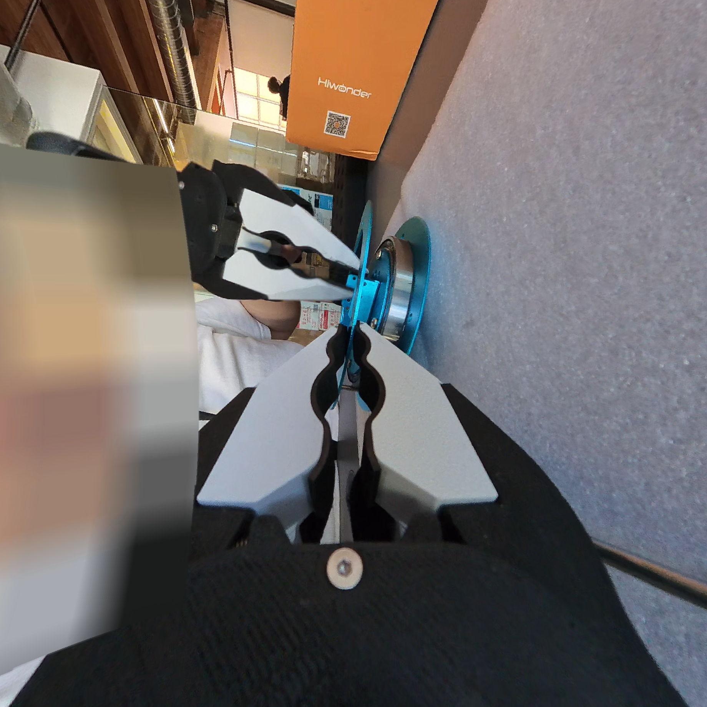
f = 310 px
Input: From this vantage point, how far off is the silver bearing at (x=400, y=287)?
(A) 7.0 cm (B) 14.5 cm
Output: (B)
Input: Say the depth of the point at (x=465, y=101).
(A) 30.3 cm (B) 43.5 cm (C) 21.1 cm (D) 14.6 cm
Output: (D)
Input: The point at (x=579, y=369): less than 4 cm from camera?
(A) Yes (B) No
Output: (B)
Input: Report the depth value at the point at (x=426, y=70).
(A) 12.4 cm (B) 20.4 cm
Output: (B)
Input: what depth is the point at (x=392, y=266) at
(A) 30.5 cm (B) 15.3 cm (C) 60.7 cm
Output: (B)
